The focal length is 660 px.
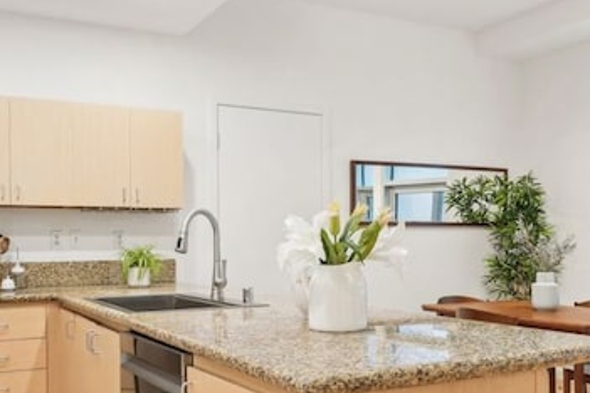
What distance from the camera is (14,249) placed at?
3865 mm

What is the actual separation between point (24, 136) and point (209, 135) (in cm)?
128

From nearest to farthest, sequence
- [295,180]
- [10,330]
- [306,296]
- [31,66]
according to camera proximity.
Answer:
1. [306,296]
2. [10,330]
3. [31,66]
4. [295,180]

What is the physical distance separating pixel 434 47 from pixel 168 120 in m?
2.57

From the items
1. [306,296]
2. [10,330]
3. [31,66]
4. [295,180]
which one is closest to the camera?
[306,296]

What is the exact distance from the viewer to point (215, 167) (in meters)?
4.53

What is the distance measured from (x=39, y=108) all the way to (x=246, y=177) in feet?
4.88

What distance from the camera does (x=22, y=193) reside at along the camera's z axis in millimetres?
3629

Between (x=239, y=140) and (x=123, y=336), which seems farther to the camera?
(x=239, y=140)

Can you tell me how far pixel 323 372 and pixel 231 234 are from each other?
132 inches

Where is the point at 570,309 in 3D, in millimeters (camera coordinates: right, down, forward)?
(1670, 694, 4018)

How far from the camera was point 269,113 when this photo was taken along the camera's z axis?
4774 mm

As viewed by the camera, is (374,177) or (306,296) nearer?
(306,296)

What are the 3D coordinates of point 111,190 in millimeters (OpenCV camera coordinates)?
(-1087, -32, 3862)

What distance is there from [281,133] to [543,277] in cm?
202

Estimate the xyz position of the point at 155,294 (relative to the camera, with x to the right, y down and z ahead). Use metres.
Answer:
(-0.70, 0.49, 3.23)

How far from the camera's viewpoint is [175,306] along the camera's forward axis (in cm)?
312

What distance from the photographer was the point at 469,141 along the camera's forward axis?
18.8 feet

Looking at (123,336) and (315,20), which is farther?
(315,20)

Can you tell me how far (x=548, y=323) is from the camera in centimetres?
347

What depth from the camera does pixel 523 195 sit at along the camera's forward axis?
5391 millimetres

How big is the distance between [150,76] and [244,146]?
80cm

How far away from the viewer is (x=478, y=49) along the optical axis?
5805 mm
